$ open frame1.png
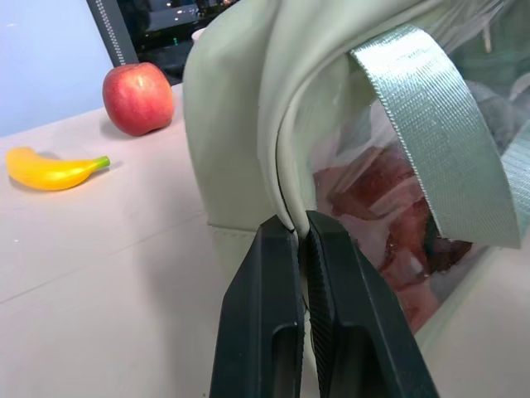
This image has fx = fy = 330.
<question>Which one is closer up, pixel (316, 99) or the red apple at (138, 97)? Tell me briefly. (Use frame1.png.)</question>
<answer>Looks like pixel (316, 99).</answer>
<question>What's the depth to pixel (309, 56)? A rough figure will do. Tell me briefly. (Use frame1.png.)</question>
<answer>Approximately 0.08 m.</answer>
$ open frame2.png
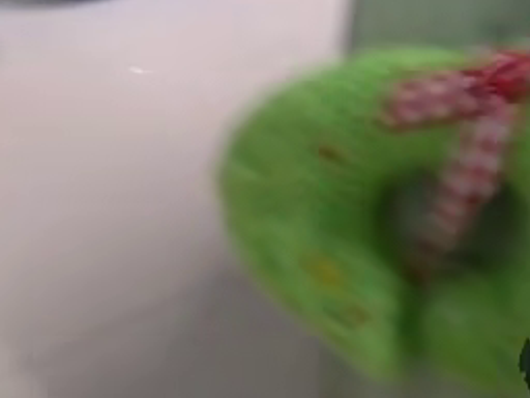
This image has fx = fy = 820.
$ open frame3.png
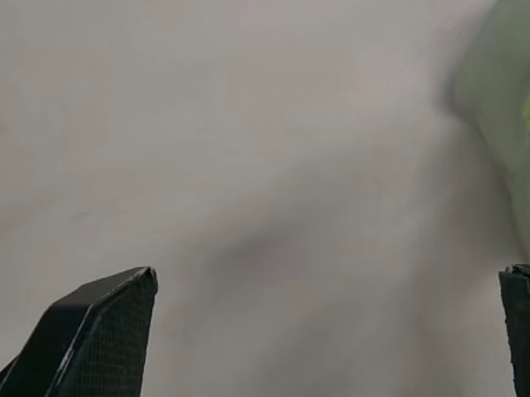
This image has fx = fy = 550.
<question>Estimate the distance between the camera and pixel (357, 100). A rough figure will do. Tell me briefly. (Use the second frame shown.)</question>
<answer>Estimated at 0.13 m.</answer>
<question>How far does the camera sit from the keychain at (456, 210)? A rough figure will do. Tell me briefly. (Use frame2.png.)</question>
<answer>0.12 m.</answer>
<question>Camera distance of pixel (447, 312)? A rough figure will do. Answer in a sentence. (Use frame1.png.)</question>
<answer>It's about 0.16 m away.</answer>
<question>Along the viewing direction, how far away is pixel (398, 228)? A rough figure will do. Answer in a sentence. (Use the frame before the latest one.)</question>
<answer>It's about 0.14 m away.</answer>
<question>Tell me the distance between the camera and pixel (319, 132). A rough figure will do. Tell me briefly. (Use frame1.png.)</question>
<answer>Around 0.09 m.</answer>
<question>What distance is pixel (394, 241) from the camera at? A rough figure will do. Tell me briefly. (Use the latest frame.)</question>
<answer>Approximately 0.17 m.</answer>
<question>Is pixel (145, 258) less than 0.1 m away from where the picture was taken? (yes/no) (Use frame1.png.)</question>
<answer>No.</answer>
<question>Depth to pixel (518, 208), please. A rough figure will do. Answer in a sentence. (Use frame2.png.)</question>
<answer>The depth is 0.12 m.</answer>
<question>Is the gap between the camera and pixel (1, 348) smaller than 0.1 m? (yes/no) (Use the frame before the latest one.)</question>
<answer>No.</answer>
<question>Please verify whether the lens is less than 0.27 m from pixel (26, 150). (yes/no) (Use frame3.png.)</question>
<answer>Yes.</answer>
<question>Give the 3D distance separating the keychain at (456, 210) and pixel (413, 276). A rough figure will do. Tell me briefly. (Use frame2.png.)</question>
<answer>Looks like 0.02 m.</answer>
